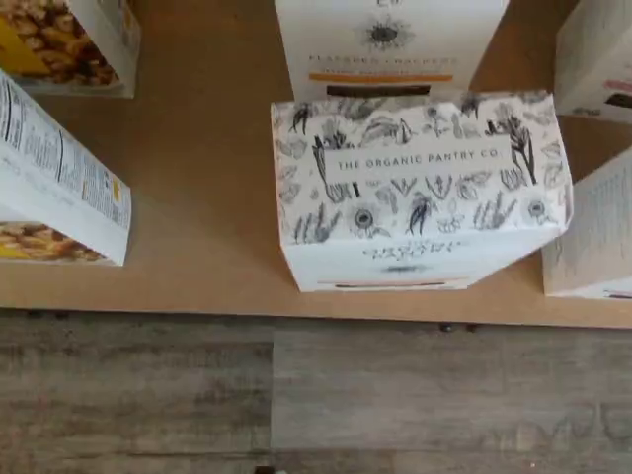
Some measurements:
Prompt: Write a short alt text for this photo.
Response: Several printed food boxes stand on a brown shelf above a wood-look floor, seen from above.

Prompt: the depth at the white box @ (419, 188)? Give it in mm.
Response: 246 mm

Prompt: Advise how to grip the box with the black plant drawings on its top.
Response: Gently by opposite sides, without crushing it.

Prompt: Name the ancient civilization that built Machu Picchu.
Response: The Inca

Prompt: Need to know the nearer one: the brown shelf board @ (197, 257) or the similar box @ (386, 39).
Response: the similar box

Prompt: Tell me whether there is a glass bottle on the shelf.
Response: No, only boxes can be seen on the shelf.

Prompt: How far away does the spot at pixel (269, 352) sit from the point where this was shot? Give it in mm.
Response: 488 mm

